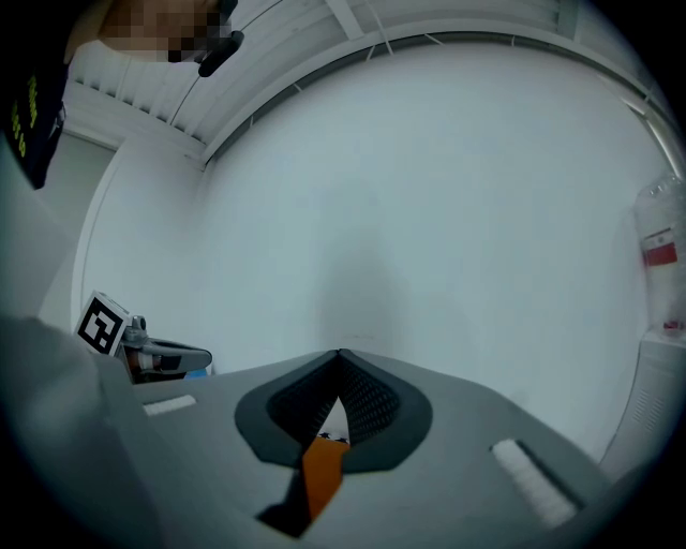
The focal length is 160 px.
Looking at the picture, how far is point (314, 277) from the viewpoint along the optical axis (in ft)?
1.747

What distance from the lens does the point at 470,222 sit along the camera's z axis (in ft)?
1.126

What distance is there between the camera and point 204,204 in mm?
1213

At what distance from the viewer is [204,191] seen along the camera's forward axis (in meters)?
1.266

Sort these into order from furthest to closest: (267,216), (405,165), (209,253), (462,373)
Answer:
(209,253), (267,216), (405,165), (462,373)

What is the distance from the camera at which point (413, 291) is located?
39.0cm

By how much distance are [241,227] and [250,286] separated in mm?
361

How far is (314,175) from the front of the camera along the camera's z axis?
60.5 cm

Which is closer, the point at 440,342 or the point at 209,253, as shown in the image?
the point at 440,342

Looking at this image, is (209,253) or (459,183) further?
(209,253)

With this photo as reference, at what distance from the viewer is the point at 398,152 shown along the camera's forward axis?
0.455 m

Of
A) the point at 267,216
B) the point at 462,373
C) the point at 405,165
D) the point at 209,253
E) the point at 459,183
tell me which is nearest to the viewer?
the point at 462,373

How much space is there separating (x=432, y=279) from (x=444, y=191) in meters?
0.251

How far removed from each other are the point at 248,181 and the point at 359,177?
80.0cm

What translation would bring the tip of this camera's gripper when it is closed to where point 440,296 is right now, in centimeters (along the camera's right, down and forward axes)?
(24.6, 0.4, 25.3)

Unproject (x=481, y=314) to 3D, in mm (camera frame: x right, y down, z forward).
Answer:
(330, 99, 308)

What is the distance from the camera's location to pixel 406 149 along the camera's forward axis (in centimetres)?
44.2

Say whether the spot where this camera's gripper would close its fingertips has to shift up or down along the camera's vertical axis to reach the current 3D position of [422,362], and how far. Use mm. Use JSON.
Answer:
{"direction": "down", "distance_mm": 173}

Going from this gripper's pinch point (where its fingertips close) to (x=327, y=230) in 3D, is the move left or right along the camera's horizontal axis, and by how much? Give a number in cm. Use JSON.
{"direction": "left", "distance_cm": 4.4}

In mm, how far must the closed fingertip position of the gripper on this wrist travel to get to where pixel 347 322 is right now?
364

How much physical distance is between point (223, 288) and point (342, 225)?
31.08 inches

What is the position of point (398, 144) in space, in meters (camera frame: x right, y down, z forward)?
(0.193, -0.447, 0.457)

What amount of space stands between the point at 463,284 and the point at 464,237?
119mm

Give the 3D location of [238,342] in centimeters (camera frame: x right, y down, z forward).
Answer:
(-52.0, 34.7, 69.1)

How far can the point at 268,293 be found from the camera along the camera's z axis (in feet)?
2.055

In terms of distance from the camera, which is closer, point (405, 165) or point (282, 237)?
point (405, 165)

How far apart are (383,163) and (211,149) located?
191.1 cm
